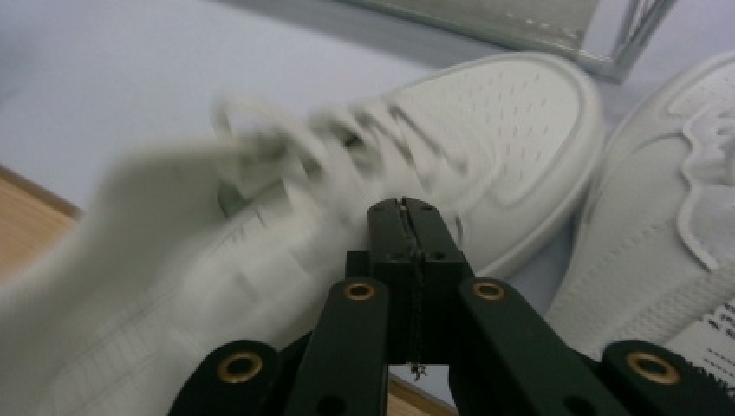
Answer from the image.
- Give the 3D distance separating the point at (631, 21) and the point at (434, 227). Report lengths in cm.
- 26.9 centimetres
- How far is the point at (505, 45) from me, looking through this camera? Report lengths in cm.
- 27.0 centimetres
- Distance from camera to the point at (281, 70) minus distance to the point at (375, 267): what is it? Report lengths in cm.
- 18.8 centimetres
- Work out how much farther the point at (631, 21) lies from the camera than the point at (434, 227) does. Report lengths in cm.
- 16.5 centimetres
- What's the camera's distance to the point at (299, 59)? Report lengths in cm.
- 27.2 centimetres
